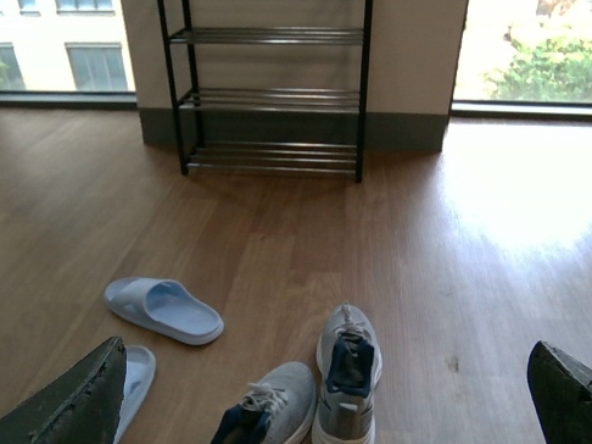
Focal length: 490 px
Operator: Please tell me the depth of the spot at pixel 351,149 as seen from the camera.
a: 151 cm
b: 282 cm
Robot: a
Operator: Does the spot at pixel 408,234 appear deeper in the image than the spot at pixel 350,372?
a: Yes
b: No
Robot: a
Operator: Which one is farther, camera-wise: the spot at pixel 145,282 or the spot at pixel 524,256?
a: the spot at pixel 524,256
b: the spot at pixel 145,282
Robot: a
Operator: Estimate how far from the lens the spot at pixel 297,167 is.
a: 140 cm
b: 78 cm
c: 252 cm
d: 454 cm
Robot: a
Operator: how far apart the spot at pixel 297,167 and the spot at pixel 350,372
a: 54 cm
b: 87 cm
Robot: b
Operator: depth from camera for the spot at pixel 358,183
a: 386 cm
b: 189 cm
c: 270 cm
d: 132 cm
Robot: d
Operator: what is distance between the spot at pixel 524,256 and the spot at pixel 408,234
a: 38 cm
b: 24 cm
Robot: b
